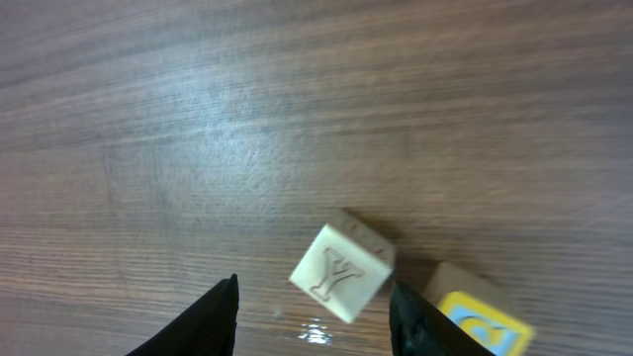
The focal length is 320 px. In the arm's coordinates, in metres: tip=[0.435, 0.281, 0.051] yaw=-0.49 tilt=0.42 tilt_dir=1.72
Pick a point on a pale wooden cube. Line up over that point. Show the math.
Pale wooden cube: pixel (343, 270)
Spot straight below the gripper: (335, 256)
Error right in the image ≈ 0.003 m
Error up in the image ≈ -0.005 m
Image right, in the arm's axes = (cos(yaw), sin(yaw)) = (cos(-0.49), sin(-0.49)) = (0.882, -0.471)
Image up, in the arm's axes = (-sin(yaw), cos(yaw)) = (0.471, 0.882)
Move = error right × image right + error up × image up = 0.003 × (0.882, -0.471) + (-0.005) × (0.471, 0.882) = (0.000, -0.006) m
New position = tip + move = (0.435, 0.281) + (0.000, -0.006) = (0.435, 0.275) m
Distance to move = √(0.000² + (-0.006)²) = 0.006 m
Lined up to begin with (within 0.02 m)? 0.006 < 0.02, so yes
